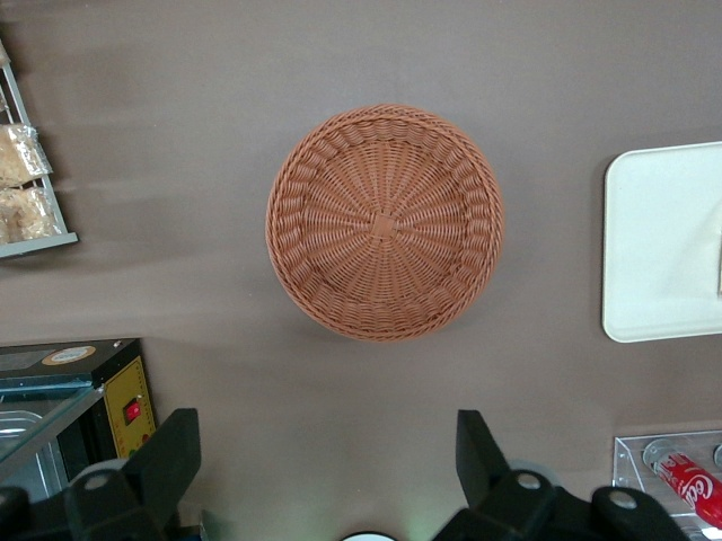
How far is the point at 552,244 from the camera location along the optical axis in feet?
1.963

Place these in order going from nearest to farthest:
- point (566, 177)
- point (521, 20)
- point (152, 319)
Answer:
1. point (521, 20)
2. point (566, 177)
3. point (152, 319)

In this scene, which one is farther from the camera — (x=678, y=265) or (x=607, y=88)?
(x=678, y=265)

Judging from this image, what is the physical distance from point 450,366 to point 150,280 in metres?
0.447

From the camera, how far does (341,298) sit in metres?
0.597

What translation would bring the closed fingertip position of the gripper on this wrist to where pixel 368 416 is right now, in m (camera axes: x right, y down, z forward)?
(0.019, 0.159, 0.497)

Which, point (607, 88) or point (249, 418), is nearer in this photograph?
point (607, 88)

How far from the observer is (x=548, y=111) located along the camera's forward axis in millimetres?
559

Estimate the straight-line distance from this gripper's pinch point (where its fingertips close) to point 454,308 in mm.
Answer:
421

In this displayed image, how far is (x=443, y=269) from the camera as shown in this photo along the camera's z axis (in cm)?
59.1

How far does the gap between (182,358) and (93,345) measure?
119 mm

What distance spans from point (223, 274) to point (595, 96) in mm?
544

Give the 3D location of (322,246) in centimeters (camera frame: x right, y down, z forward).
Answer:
(-5.6, -4.1, 58.8)

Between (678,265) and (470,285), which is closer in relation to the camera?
(470,285)

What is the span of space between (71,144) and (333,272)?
383mm

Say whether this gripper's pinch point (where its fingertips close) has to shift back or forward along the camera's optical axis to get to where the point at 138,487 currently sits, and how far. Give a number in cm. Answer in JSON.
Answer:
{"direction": "back", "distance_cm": 5.2}

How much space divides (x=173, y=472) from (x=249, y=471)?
62.2cm

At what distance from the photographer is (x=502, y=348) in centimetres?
63.4

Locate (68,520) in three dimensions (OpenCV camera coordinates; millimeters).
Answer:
(-64, 53, 94)

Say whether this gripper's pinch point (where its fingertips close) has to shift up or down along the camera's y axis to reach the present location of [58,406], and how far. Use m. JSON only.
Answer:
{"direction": "down", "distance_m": 0.094}

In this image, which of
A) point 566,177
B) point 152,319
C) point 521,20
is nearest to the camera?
point 521,20

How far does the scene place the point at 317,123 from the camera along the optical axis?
1.850ft

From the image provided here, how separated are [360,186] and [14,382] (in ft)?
1.587

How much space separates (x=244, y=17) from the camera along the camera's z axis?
1.761ft

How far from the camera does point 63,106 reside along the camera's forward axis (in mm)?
562

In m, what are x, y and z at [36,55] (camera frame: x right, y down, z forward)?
(-0.412, -0.278, 0.549)

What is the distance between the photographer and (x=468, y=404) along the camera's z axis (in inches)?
25.78
